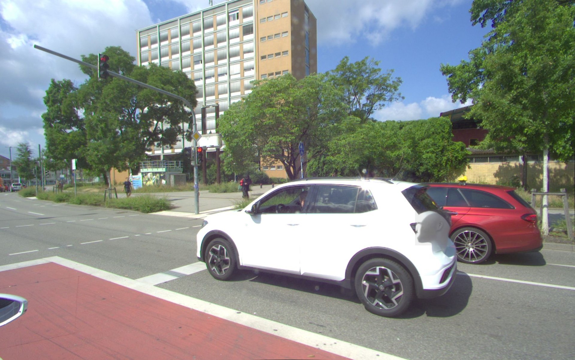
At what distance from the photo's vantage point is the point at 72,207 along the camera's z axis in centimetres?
1973

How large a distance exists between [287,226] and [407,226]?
1.51 meters

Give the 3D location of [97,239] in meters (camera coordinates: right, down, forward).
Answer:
(-5.38, 1.45, 8.29)

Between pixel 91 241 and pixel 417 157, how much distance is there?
19.9 meters

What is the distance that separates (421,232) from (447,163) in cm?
2446

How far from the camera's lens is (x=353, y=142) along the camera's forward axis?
17.5 meters

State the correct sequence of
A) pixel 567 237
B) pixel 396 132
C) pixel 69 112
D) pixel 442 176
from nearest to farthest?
pixel 567 237, pixel 396 132, pixel 442 176, pixel 69 112

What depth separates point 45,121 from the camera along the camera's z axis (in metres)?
43.7

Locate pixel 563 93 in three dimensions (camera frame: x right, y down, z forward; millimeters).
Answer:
(6323, -2026, 6755)

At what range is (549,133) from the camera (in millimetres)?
7199

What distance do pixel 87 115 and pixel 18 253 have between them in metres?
40.6

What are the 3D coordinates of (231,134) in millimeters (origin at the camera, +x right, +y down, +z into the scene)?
(-3552, -3034, 18397)

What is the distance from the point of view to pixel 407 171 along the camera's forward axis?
2462cm

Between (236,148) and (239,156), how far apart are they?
16.2 ft

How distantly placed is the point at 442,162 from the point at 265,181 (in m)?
28.1

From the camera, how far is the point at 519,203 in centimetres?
531

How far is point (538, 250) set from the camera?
5.11 m

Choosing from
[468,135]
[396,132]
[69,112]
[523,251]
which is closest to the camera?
[523,251]

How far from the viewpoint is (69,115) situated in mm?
39885

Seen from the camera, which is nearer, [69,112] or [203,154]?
[203,154]

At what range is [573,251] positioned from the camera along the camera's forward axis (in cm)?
643

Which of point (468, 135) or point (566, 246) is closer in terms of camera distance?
point (566, 246)
